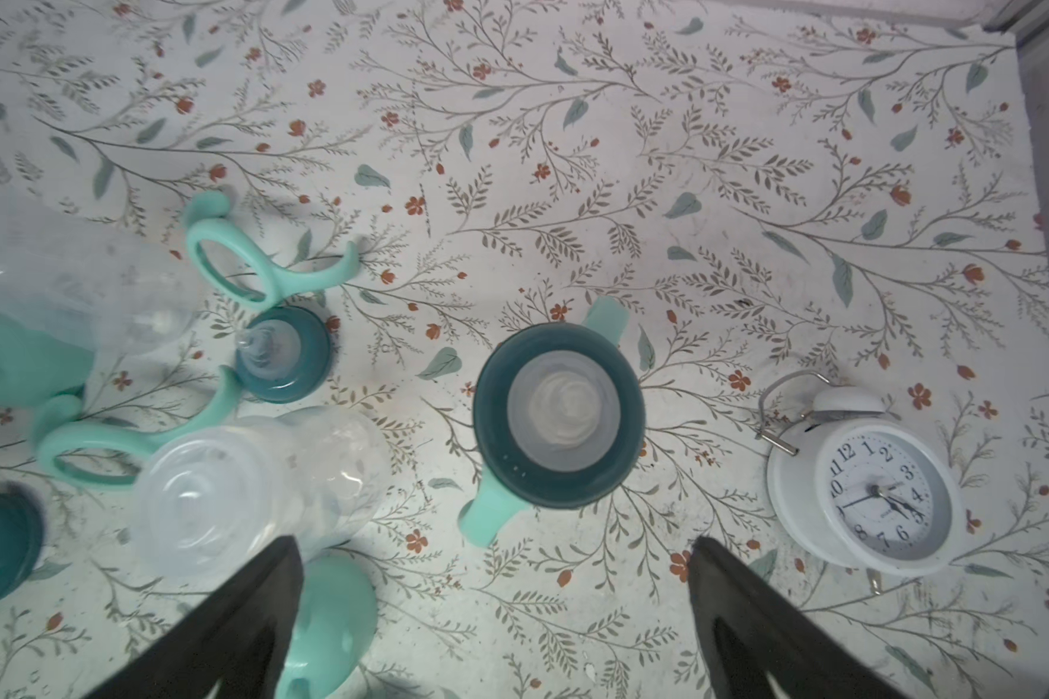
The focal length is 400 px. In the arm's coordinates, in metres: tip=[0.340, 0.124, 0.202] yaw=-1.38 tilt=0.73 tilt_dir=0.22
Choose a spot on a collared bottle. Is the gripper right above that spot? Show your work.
Collared bottle: pixel (559, 412)
Where the gripper would land: (504, 515)
Gap right in the picture ≈ 0.019 m
Gap up in the picture ≈ 0.036 m
Picture right, in the arm's axes = (cos(yaw), sin(yaw)) = (cos(-1.38), sin(-1.38)) = (0.190, -0.982)
Picture up, in the arm's axes = (-sin(yaw), cos(yaw)) = (0.982, 0.190)
Move = gap right × picture right + gap up × picture up = 0.019 × (0.190, -0.982) + 0.036 × (0.982, 0.190) = (0.039, -0.012) m
Target = tip + move = (0.340, 0.124) + (0.039, -0.012) = (0.379, 0.112) m
Length of the move = √(0.039² + (-0.012)²) = 0.041 m
Lined up (within 0.02 m)? 0.041 ≥ 0.02, so no
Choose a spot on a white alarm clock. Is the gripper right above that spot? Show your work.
White alarm clock: pixel (868, 499)
Where the gripper would land: (504, 515)
Gap right in the picture ≈ 0.219 m
Gap up in the picture ≈ -0.001 m
Picture right, in the arm's axes = (cos(yaw), sin(yaw)) = (cos(-1.38), sin(-1.38)) = (0.190, -0.982)
Picture up, in the arm's axes = (-sin(yaw), cos(yaw)) = (0.982, 0.190)
Move = gap right × picture right + gap up × picture up = 0.219 × (0.190, -0.982) + (-0.001) × (0.982, 0.190) = (0.041, -0.215) m
Target = tip + move = (0.340, 0.124) + (0.041, -0.215) = (0.381, -0.091) m
Length of the move = √(0.041² + (-0.215)²) = 0.219 m
Lined up (within 0.02 m)? 0.219 ≥ 0.02, so no
